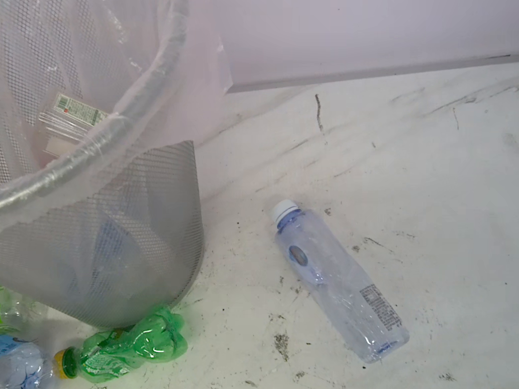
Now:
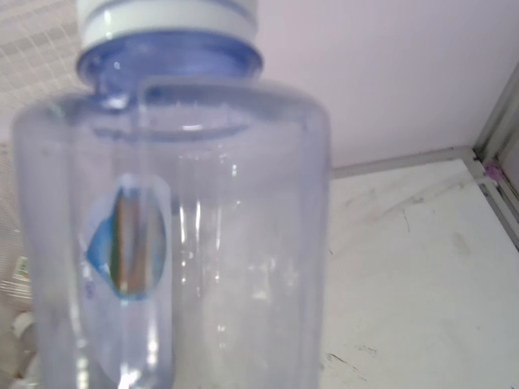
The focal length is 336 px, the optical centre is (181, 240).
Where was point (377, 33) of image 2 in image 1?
out of view
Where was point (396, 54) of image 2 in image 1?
out of view
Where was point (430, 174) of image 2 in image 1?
[485, 76]
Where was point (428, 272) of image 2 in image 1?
[474, 168]
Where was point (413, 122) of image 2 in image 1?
[479, 14]
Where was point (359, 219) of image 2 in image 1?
[406, 116]
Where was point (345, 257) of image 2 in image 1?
[389, 151]
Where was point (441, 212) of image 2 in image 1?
[494, 113]
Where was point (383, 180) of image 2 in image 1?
[435, 80]
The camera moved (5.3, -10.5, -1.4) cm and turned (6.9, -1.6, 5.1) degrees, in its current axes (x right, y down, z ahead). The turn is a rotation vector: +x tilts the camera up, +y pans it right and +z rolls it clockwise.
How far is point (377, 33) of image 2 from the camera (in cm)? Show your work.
Same point in image 1: out of view, so can't triangulate
Depth by eye ~ 40.2 cm
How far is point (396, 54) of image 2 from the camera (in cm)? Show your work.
Same point in image 1: out of view, so can't triangulate
Depth by eye ~ 42.2 cm
